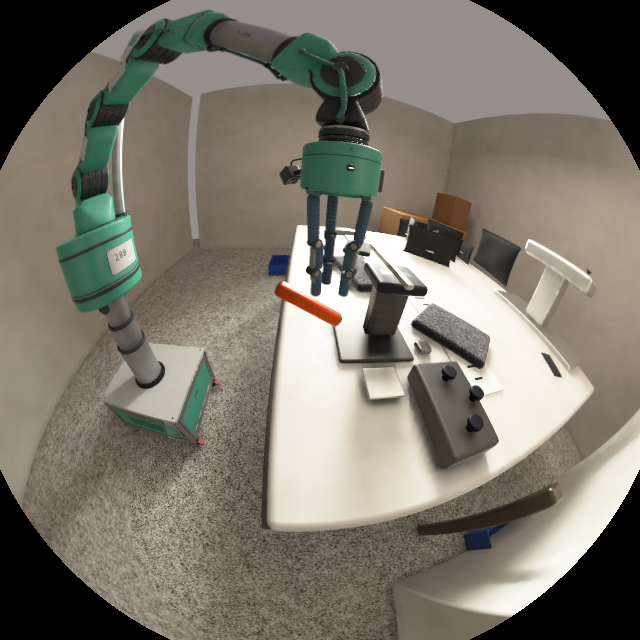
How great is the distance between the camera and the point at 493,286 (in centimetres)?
123.0

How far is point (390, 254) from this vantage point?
4.473ft

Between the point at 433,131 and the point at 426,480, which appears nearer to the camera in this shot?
the point at 426,480

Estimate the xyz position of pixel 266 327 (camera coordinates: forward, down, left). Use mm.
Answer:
(1782, 64, 458)

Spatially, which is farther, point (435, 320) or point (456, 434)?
point (435, 320)

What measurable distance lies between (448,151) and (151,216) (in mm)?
4924

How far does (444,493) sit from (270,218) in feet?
12.353

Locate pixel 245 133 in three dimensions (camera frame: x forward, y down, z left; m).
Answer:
(2.297, -2.940, 1.174)

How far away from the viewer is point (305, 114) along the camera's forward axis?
2.197 metres

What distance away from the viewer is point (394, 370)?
0.500 m

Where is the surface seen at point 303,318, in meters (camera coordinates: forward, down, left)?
(0.680, -0.005, 0.053)

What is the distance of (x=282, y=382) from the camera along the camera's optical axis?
471mm

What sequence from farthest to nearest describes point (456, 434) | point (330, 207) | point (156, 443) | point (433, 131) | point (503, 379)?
point (433, 131)
point (156, 443)
point (503, 379)
point (456, 434)
point (330, 207)

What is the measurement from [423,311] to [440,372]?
332 mm

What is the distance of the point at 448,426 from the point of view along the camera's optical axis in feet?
1.085

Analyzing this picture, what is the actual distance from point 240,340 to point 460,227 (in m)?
3.109

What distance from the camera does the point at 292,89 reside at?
1.882 metres

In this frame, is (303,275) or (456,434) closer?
(456,434)

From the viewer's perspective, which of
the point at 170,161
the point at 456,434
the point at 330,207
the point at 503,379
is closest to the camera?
the point at 330,207

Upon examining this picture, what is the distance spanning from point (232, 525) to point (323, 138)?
1.289 meters

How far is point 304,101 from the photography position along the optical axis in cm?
204.4

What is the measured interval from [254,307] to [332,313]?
1.775 m

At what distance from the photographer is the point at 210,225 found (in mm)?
3173
